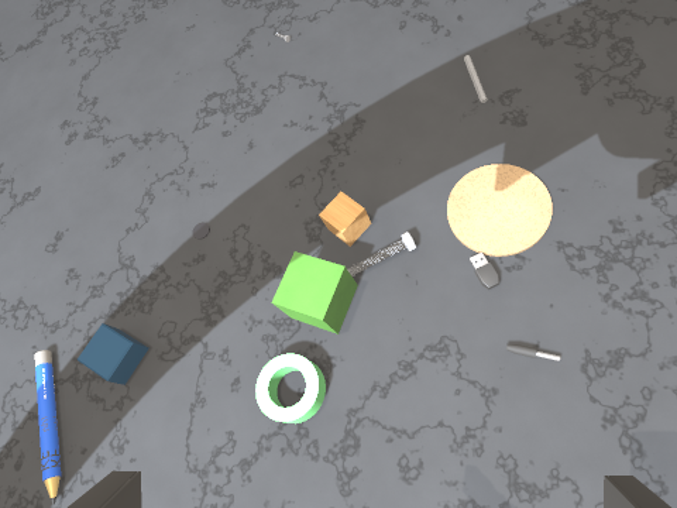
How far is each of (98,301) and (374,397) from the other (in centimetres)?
29.7

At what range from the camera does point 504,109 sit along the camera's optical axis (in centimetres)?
46.4

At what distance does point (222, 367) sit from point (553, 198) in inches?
12.94

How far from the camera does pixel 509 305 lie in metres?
0.390

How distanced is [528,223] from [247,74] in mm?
363

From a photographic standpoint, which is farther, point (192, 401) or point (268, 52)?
point (268, 52)

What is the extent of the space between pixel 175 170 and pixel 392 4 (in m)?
0.310

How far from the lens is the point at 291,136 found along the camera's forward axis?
519 millimetres

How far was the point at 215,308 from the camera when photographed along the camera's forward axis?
1.516 ft

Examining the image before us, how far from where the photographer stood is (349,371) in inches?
15.94

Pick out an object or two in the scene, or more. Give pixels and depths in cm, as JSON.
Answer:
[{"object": "coaster", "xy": [499, 209], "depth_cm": 42.1}, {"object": "bolt", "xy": [384, 254], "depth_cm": 42.6}, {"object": "plug", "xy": [531, 352], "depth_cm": 36.5}, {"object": "cube", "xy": [316, 292], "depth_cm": 38.9}, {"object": "block", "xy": [346, 219], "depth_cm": 42.8}]

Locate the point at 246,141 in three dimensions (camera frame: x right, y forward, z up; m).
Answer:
(-0.099, 0.532, 0.121)

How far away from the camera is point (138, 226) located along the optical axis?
20.63 inches

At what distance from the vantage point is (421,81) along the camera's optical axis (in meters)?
0.503

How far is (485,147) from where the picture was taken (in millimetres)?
453

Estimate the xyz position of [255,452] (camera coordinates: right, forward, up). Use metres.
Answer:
(-0.067, 0.400, -0.161)
